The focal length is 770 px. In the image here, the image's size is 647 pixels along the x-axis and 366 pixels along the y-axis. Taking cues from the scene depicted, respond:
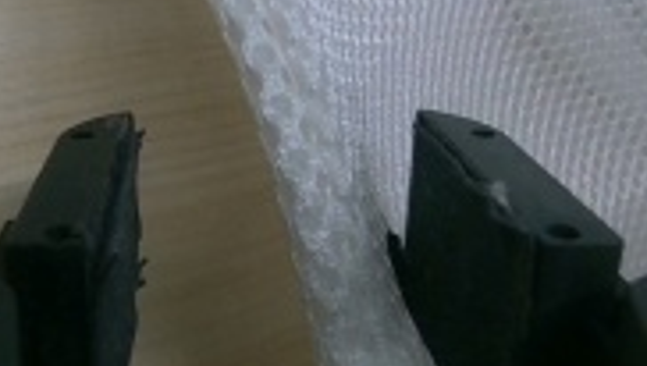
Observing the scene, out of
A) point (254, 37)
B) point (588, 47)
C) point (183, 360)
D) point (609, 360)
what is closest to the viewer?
point (609, 360)

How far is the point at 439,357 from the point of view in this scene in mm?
92

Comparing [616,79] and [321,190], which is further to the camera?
[616,79]

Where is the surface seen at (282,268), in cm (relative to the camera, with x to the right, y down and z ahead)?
(-0.8, 1.5, 14.2)

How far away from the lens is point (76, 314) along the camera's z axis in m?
0.069

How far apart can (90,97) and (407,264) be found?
55mm

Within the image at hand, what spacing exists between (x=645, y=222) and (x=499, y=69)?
5.4 cm

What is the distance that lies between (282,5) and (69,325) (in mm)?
49

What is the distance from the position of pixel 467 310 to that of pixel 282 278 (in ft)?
0.197

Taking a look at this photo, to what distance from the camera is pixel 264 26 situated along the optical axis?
9.6 cm

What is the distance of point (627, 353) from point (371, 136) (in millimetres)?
79

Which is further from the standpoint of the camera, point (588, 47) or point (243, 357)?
point (588, 47)

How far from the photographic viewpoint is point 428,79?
0.161m

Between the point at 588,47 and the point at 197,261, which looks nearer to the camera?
the point at 197,261

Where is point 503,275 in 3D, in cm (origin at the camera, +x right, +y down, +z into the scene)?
(1.7, 0.9, 8.0)

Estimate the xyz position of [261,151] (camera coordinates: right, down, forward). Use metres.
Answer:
(-0.012, -0.006, 0.140)

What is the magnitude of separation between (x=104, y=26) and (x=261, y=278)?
0.052 m

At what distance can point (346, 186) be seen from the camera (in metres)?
0.099

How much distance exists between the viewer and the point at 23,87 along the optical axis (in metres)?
0.110

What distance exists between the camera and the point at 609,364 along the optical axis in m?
0.075

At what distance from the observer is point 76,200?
0.243 feet

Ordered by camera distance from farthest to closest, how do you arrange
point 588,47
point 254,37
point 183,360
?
point 588,47 → point 183,360 → point 254,37

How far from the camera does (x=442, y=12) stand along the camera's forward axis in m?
0.165
